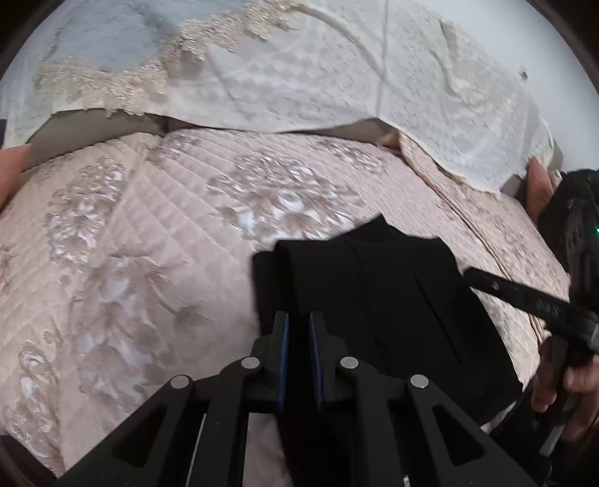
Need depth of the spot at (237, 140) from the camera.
381 millimeters
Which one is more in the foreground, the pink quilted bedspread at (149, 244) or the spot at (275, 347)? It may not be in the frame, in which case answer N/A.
the spot at (275, 347)
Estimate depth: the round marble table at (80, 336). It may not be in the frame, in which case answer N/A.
N/A
